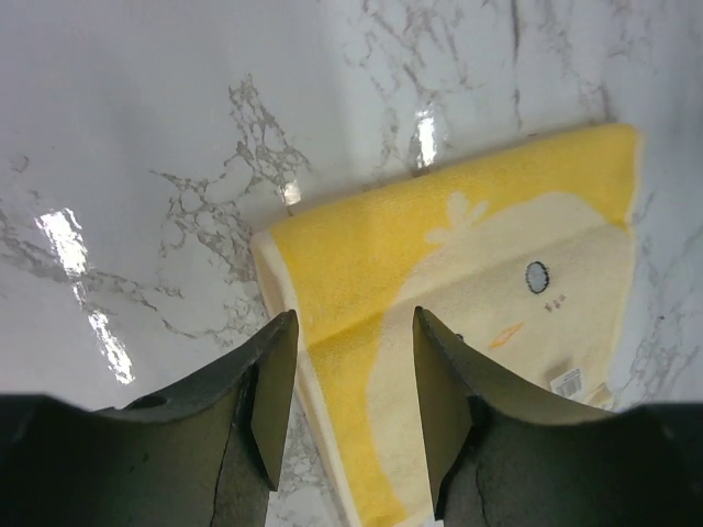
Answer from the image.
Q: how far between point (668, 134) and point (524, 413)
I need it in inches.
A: 13.7 inches
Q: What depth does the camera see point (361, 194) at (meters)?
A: 0.208 meters
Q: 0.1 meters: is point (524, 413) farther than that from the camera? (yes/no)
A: no
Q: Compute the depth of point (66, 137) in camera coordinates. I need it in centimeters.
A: 15.7 centimeters
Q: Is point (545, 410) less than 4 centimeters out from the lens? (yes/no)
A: no
